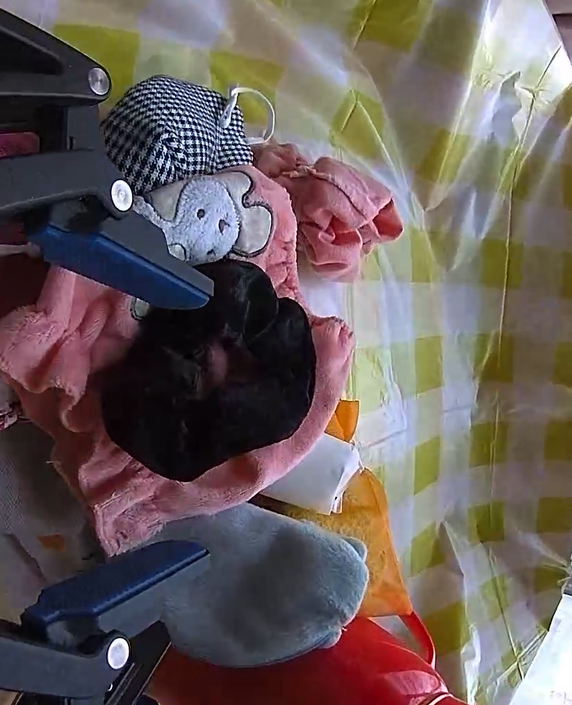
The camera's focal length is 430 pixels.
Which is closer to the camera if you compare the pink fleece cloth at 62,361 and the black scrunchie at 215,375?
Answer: Should be the pink fleece cloth.
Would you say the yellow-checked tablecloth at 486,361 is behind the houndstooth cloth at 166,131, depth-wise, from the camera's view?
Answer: Yes
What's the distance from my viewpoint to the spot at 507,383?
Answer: Around 0.473 m.
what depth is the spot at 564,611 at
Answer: Around 0.525 m.
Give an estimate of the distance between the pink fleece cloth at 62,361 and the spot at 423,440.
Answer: Best guess: 0.386 m.
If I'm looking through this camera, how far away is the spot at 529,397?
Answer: That's 0.466 m.
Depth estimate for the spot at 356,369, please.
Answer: Around 0.348 m.
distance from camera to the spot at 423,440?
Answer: The camera is 0.431 m from the spot at 423,440.
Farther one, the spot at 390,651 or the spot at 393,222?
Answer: The spot at 393,222, by depth.
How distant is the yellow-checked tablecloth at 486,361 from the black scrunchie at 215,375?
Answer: It comes to 0.413 m.
